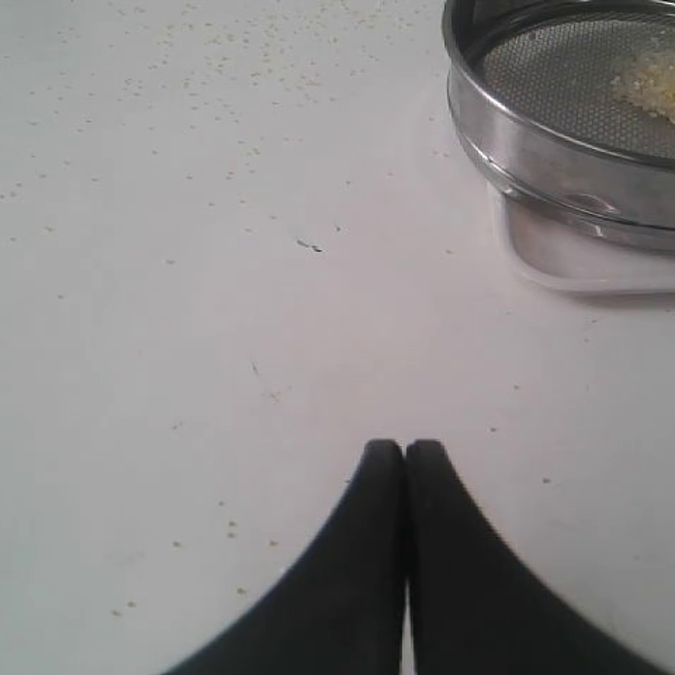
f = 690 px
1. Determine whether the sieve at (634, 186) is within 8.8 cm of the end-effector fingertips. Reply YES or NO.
NO
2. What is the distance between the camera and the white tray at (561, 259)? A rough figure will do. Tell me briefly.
31 cm.
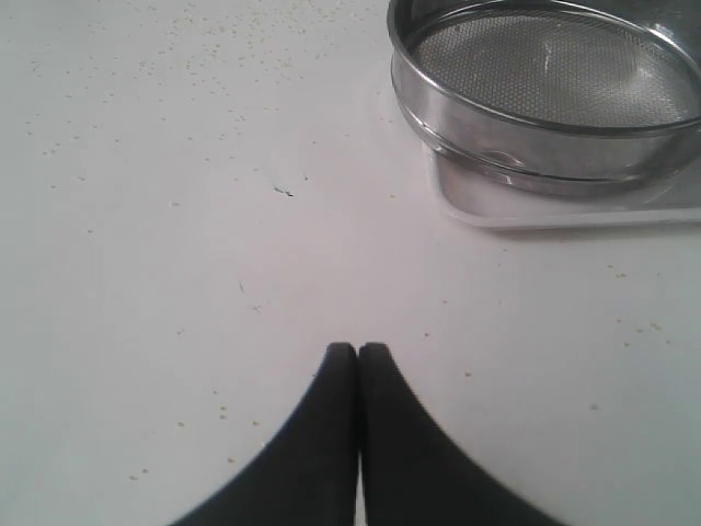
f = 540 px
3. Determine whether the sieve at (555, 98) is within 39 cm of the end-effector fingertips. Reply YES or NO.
YES
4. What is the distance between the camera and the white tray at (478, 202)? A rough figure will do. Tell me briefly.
31 cm.
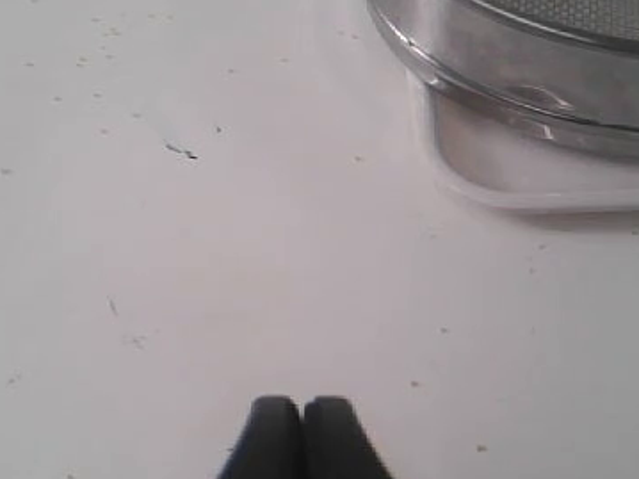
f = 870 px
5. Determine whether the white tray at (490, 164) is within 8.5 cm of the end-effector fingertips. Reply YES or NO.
NO
